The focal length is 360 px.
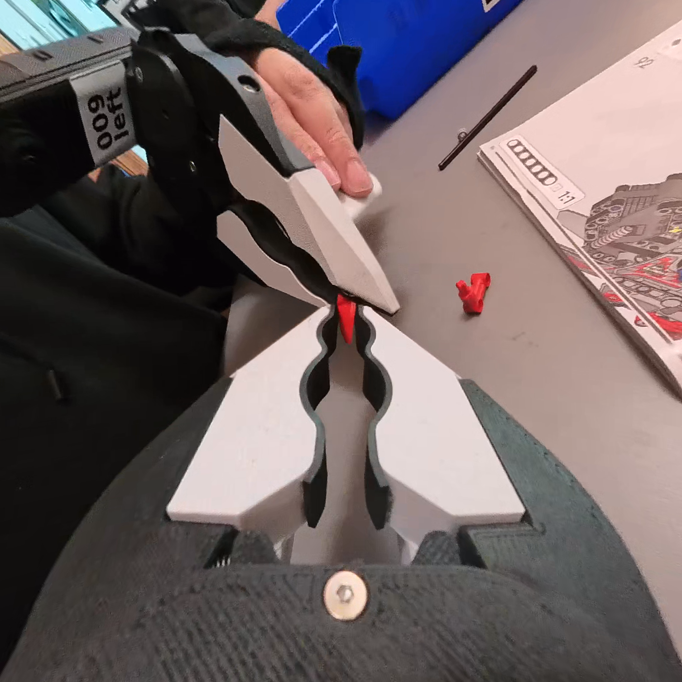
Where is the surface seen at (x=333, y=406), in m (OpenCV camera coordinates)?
(-0.004, 0.039, 0.215)

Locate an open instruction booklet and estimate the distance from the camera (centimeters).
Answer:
(663, 245), 14.6 centimeters

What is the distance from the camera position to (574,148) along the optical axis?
20.1 centimetres

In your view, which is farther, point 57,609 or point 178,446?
point 178,446

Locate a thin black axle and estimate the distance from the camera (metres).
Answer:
[487, 118], 0.260 metres

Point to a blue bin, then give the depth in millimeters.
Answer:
(405, 15), 290 millimeters

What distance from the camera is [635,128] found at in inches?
7.28

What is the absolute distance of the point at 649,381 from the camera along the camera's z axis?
0.13 meters

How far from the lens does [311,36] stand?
438mm

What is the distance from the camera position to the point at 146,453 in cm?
7.5

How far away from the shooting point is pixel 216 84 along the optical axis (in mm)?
139

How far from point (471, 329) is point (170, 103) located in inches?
6.75

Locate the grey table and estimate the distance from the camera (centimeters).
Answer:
[577, 414], 14.0 centimeters

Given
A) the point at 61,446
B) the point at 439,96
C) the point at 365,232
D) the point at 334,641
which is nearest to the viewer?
the point at 334,641

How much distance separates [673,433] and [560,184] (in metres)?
0.14

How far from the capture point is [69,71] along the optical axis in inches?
5.74

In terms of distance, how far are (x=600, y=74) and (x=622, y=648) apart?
11.40 inches

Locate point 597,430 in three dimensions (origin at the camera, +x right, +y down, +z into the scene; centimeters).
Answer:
(9.6, 3.3, 13.4)

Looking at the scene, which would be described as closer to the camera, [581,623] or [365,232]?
[581,623]

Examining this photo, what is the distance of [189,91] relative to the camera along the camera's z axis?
0.487 ft

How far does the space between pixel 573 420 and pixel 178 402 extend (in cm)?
22.8
